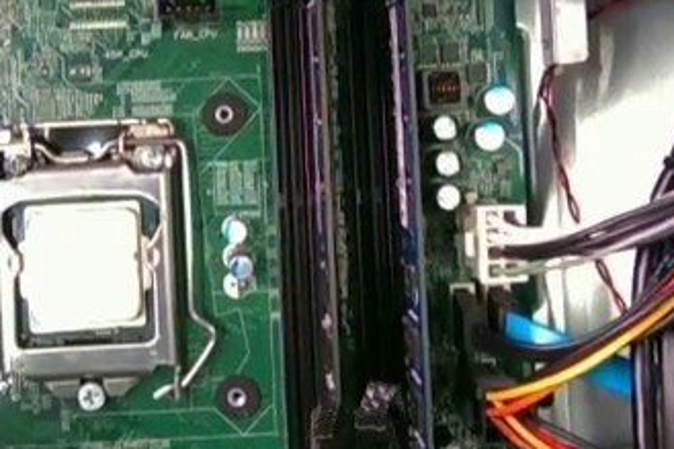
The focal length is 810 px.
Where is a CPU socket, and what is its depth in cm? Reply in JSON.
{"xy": [93, 203], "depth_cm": 21.2}
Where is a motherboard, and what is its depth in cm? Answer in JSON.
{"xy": [33, 228], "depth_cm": 21.0}
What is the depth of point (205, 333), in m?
0.216
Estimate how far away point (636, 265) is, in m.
0.181
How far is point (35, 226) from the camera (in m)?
0.210
